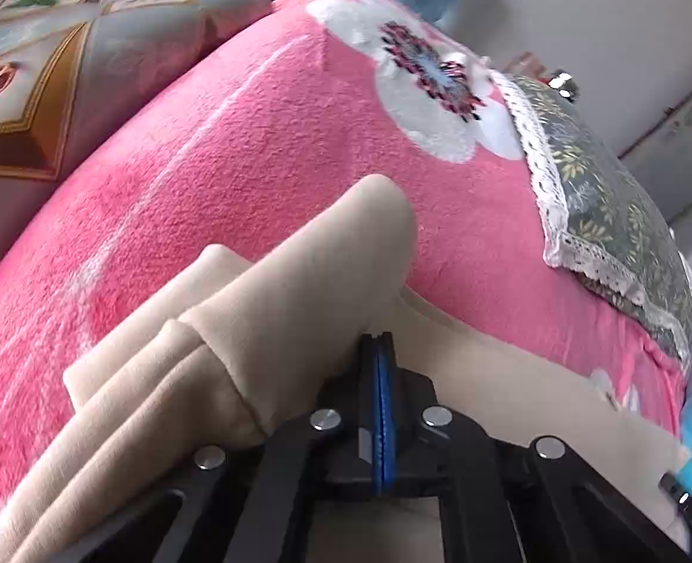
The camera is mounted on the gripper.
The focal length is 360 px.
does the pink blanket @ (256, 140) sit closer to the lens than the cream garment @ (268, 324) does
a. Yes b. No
b.
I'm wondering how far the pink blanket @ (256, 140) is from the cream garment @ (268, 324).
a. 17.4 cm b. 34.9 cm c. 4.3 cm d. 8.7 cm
d.
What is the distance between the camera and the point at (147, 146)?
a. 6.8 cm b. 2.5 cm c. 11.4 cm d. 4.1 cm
c.
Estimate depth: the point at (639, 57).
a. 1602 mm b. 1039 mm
b.
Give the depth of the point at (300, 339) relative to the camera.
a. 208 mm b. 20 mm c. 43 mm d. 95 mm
d.
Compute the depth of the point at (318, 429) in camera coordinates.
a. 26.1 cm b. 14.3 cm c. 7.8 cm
c.
